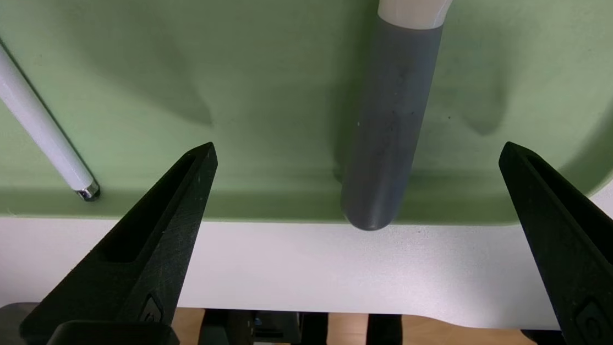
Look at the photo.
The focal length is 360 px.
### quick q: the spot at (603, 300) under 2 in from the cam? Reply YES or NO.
NO.

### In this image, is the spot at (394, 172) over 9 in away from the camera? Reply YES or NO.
NO.

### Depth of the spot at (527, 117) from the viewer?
5.0 in.

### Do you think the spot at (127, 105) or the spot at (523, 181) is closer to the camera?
The spot at (523, 181).

